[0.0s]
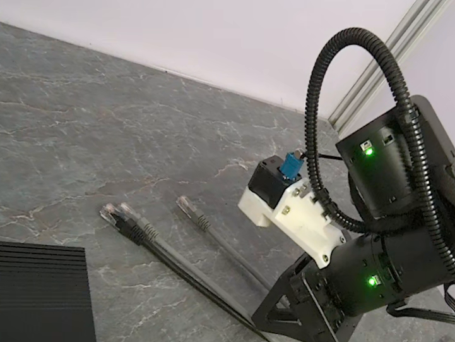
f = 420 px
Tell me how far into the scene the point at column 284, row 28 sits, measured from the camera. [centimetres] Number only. 73.2
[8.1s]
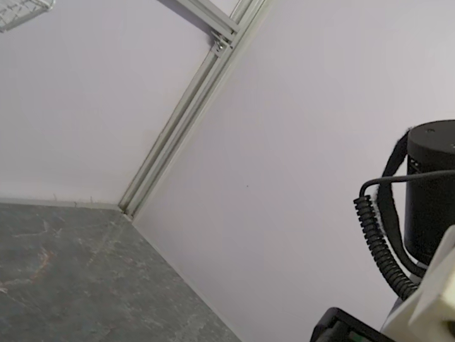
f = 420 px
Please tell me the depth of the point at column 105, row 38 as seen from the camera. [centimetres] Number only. 74.1
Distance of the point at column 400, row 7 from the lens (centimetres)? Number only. 74.9
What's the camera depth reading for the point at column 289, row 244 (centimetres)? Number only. 79.8
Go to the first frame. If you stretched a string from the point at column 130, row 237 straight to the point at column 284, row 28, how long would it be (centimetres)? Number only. 45.4
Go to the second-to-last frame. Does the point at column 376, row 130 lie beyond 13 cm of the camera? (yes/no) yes
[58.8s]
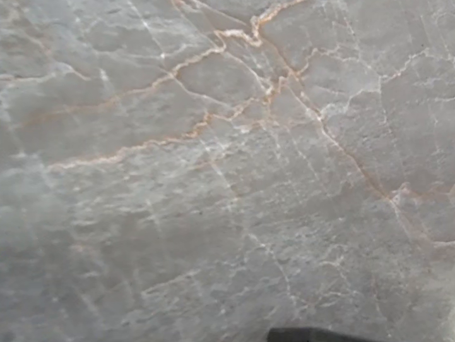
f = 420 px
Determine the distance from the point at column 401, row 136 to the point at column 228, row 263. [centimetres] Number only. 7.7
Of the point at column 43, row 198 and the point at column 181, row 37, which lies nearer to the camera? point at column 43, row 198
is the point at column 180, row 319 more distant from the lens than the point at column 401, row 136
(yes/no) no
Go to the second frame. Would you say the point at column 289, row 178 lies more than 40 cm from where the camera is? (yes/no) yes
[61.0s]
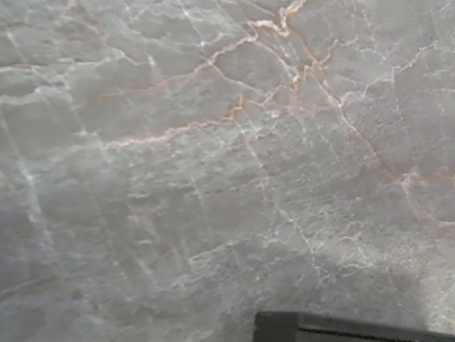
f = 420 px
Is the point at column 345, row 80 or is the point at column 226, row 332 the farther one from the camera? point at column 345, row 80
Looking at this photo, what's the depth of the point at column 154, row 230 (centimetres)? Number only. 12.0
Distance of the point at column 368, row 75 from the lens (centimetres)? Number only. 15.7
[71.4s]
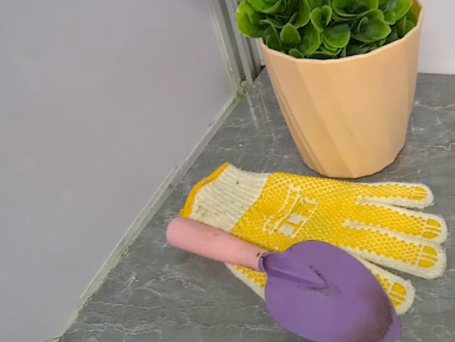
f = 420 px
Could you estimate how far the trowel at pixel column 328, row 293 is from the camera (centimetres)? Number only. 28.5
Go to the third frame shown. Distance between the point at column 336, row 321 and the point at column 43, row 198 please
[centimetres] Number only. 8.0
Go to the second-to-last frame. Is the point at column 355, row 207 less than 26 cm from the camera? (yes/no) yes
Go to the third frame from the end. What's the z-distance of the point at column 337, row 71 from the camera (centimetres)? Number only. 14.7
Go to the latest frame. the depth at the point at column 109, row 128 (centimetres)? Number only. 46.1
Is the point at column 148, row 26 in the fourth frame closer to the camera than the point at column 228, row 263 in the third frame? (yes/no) no
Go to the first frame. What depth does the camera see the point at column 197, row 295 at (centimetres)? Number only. 40.9
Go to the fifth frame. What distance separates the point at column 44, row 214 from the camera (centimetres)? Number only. 40.9
